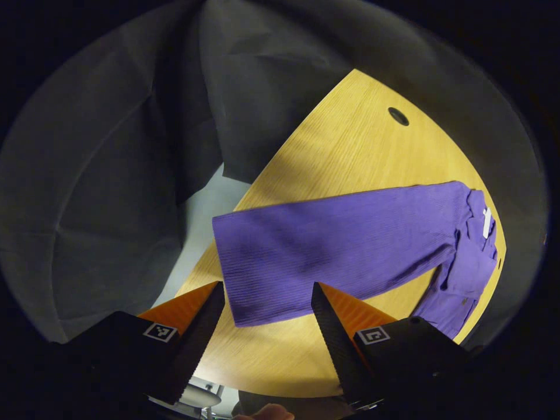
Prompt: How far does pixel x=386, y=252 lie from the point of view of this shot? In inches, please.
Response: I'd say 8.4 in.

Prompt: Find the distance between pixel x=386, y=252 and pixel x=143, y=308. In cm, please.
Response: Just about 82.1 cm.

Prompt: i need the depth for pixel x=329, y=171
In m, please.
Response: Roughly 0.225 m.

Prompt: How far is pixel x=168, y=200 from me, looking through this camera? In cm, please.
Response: 48.2 cm, roughly.

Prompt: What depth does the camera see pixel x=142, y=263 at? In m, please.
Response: Roughly 0.406 m from the viewpoint.

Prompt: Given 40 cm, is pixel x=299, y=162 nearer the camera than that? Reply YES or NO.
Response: YES

